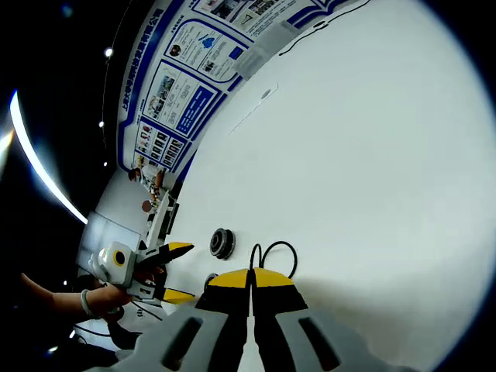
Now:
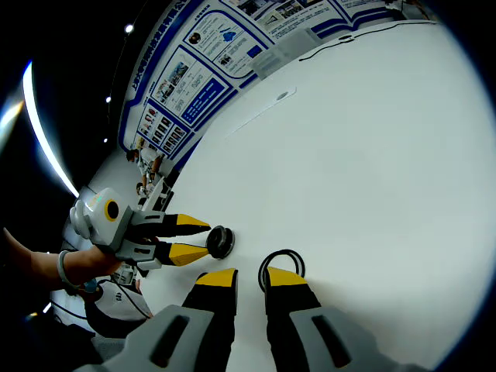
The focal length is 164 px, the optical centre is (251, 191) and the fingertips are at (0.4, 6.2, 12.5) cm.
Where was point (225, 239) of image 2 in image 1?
[226, 240]
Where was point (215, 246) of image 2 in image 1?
[218, 248]
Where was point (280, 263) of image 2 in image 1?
[275, 256]
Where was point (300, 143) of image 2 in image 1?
[287, 137]
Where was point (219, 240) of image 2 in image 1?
[221, 242]
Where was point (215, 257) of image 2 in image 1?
[220, 258]
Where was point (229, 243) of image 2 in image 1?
[231, 243]
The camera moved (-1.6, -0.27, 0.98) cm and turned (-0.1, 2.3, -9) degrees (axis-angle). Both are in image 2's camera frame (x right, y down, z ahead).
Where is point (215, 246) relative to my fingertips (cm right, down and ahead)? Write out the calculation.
In image 1: (218, 248)
Lens distortion: too large to triangulate
Depth ≈ 19.2 cm
Right of the camera ≈ -4.4 cm
Down from the camera ≈ 6.8 cm
Offset = (right, down, depth) - fingertips = (-4.4, 6.8, 19.2) - (0.4, 6.2, 12.5) = (-4.8, 0.6, 6.7) cm
Between the fingers? no
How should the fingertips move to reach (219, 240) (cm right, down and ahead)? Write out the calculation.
In image 1: (221, 242)
Lens distortion: too large to triangulate
Depth ≈ 19.4 cm
Right of the camera ≈ -3.9 cm
Down from the camera ≈ 6.1 cm
Offset = (right, down, depth) - fingertips = (-3.9, 6.1, 19.4) - (0.4, 6.2, 12.5) = (-4.3, -0.1, 6.9) cm
Between the fingers? no
